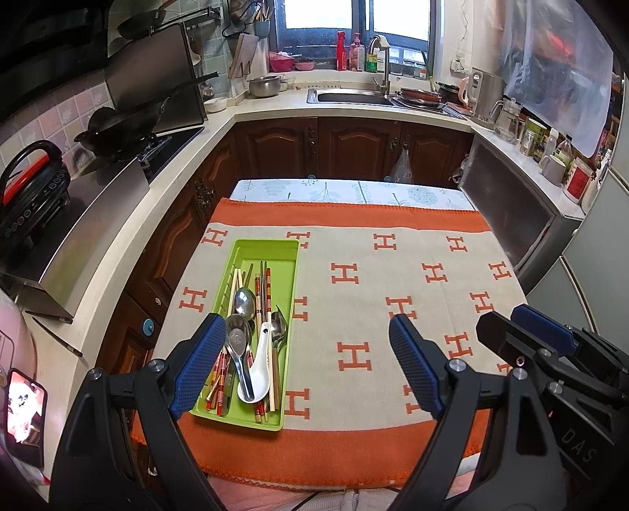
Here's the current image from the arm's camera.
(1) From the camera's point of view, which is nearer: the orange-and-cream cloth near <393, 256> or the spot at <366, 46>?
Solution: The orange-and-cream cloth near <393, 256>.
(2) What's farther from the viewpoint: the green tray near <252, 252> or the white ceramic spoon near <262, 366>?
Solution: The green tray is farther.
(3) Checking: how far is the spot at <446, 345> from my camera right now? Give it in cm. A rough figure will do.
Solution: 31 centimetres.
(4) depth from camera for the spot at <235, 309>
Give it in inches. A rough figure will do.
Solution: Depth: 14 inches.
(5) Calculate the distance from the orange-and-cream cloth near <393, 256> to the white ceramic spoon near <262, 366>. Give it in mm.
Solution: My estimate is 306 millimetres.
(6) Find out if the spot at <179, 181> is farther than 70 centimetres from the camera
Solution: No.
